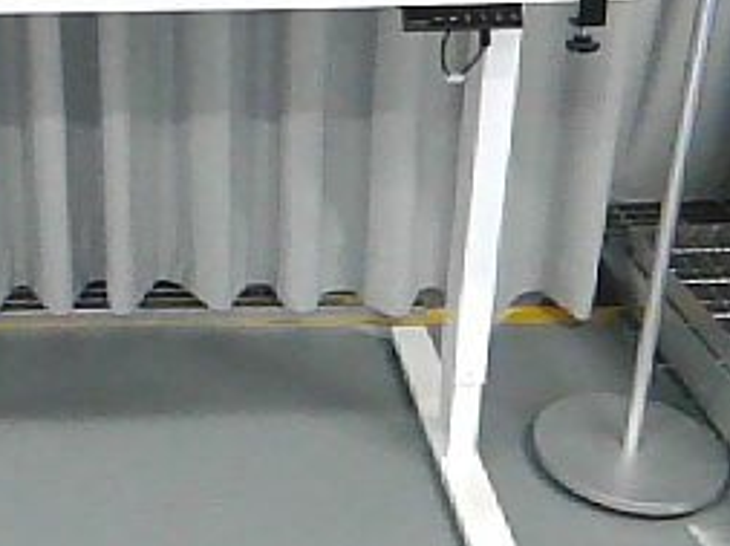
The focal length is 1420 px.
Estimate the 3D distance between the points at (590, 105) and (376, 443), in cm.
65.4
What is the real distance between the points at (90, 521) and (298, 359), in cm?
53.5
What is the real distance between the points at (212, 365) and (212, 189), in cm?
29.6
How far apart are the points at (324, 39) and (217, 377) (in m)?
0.578
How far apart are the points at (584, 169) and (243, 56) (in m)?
0.587
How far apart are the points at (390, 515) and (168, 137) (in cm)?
71.4
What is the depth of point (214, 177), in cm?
231.5
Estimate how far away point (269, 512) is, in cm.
201.6
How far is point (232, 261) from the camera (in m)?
2.412
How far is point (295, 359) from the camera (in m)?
2.404
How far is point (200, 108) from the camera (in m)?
2.308
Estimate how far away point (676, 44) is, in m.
2.450
